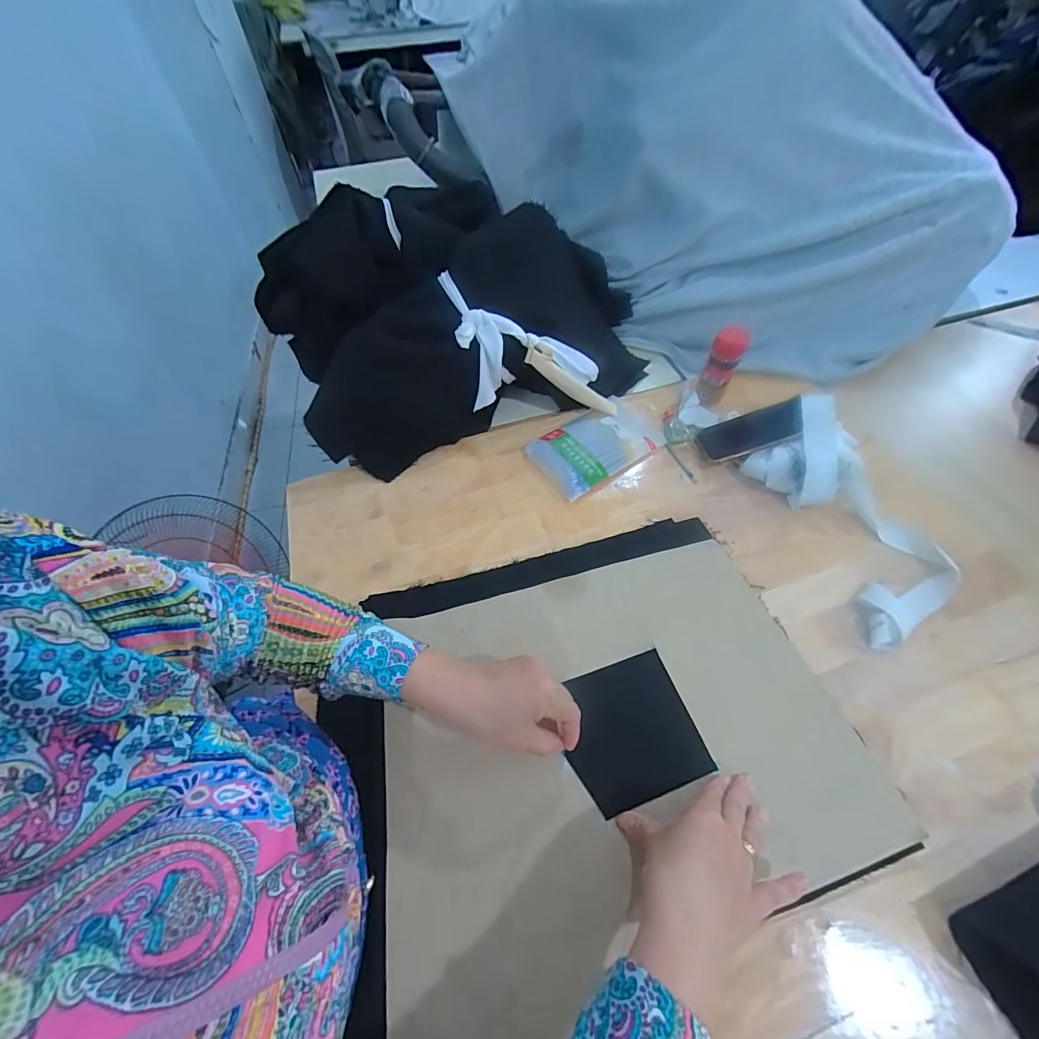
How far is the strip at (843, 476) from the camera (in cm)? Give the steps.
Endpoints: (796, 400), (946, 604)
True size: about 29.6 cm
Apparent size = sqrt((946 - 796)^2 + (604 - 400)^2) = 253 px
Focal length: about 440 px
Distance = focal length * true size / apparent size = 440 * 29.6 / 253 = 51.5 cm
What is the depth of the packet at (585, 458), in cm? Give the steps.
Endpoints: (545, 476), (644, 418)
True size: about 16.1 cm
Apparent size = sqrt((644 - 545)^2 + (476 - 418)^2) = 115 px
Distance = focal length * true size / apparent size = 440 * 16.1 / 115 = 61.6 cm
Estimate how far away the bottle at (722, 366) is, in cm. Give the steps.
Endpoints: (741, 326), (700, 403)
True size: about 12.2 cm
Apparent size = sqrt((741 - 700)^2 + (403 - 326)^2) = 87 px
Distance = focal length * true size / apparent size = 440 * 12.2 / 87 = 61.7 cm
